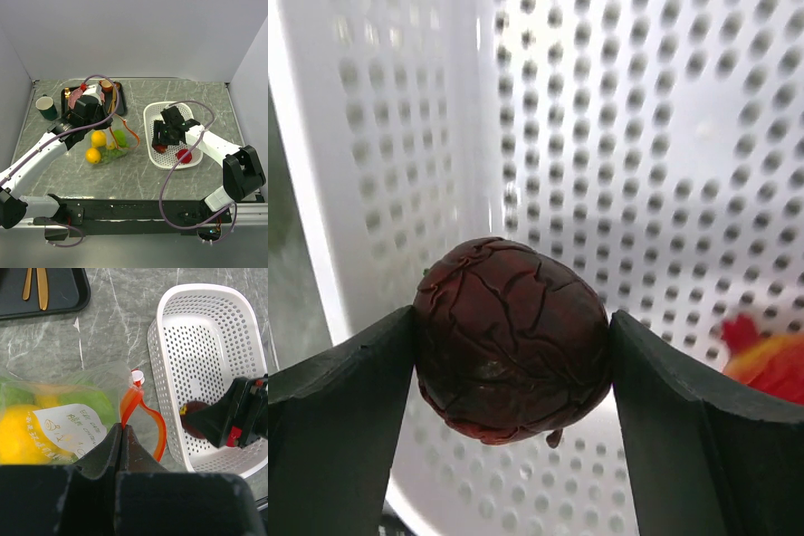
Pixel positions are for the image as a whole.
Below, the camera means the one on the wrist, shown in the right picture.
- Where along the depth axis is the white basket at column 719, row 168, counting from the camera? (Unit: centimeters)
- 17.6 centimeters.
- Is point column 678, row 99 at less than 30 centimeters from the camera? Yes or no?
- Yes.
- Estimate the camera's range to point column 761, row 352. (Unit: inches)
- 6.8 inches.
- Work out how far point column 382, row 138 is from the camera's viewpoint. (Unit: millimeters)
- 147 millimeters.
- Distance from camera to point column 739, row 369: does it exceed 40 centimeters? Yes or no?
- No.
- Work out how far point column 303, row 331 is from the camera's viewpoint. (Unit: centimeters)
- 26.9 centimeters.
